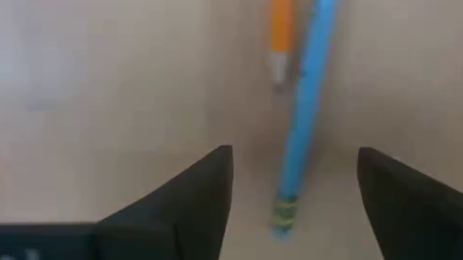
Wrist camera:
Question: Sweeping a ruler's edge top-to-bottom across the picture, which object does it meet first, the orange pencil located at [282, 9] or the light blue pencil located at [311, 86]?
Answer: the orange pencil

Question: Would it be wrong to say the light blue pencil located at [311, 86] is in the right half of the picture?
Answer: no

